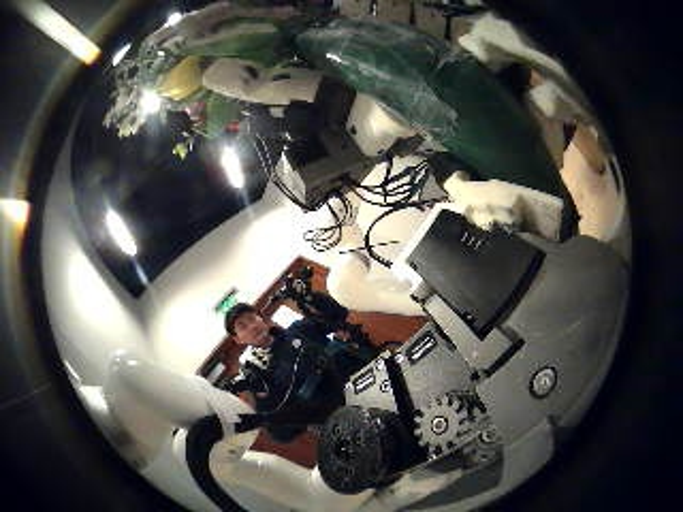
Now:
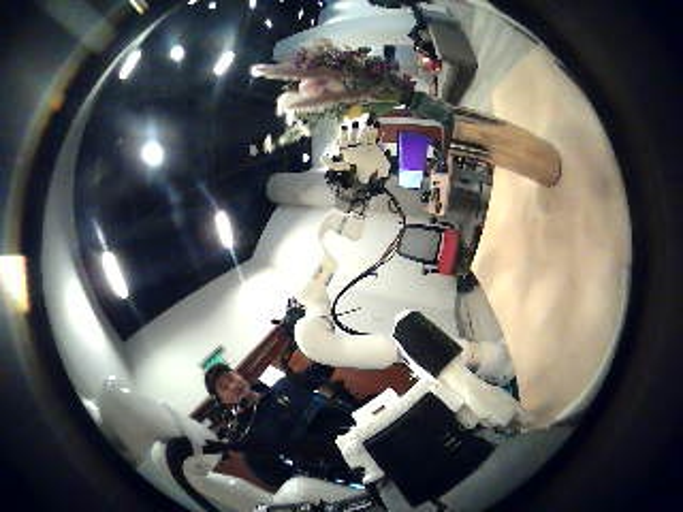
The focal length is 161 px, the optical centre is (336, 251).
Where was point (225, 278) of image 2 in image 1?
[237, 218]
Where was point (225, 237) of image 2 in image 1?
[234, 178]
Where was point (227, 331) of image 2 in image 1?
[241, 271]
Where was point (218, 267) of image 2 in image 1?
[230, 208]
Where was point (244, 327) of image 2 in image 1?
[259, 266]
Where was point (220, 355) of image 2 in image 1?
[234, 296]
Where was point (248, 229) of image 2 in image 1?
[258, 168]
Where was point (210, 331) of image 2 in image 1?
[224, 273]
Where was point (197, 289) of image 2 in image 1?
[209, 232]
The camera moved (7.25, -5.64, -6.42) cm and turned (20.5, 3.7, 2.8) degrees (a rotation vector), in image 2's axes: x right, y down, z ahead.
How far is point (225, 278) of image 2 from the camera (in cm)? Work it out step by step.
Match in image 1: (237, 218)
Lens distortion: too large to triangulate
Depth by eye ≈ 208.5 cm
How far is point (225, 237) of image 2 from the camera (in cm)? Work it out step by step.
Match in image 1: (234, 178)
Lens distortion: too large to triangulate
Depth by eye ≈ 210.3 cm
